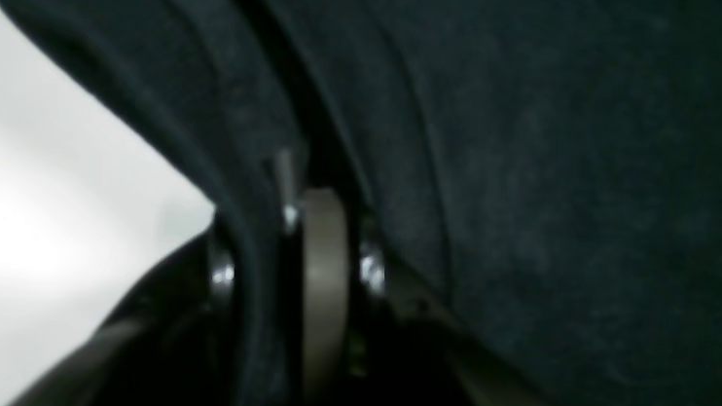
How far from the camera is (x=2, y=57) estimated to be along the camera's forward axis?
126mm

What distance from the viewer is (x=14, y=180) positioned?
0.132 metres

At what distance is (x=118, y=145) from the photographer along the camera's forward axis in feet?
0.429

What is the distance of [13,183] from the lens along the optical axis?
0.432 feet

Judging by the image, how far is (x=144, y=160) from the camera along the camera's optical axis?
0.432ft

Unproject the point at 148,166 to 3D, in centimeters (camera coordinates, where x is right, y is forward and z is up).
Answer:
(-5.5, 13.2, 0.9)

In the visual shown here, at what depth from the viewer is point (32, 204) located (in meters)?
0.133

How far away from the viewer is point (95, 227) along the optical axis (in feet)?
0.440

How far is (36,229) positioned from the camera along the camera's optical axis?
0.438 feet

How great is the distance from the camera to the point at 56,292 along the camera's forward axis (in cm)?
13.6
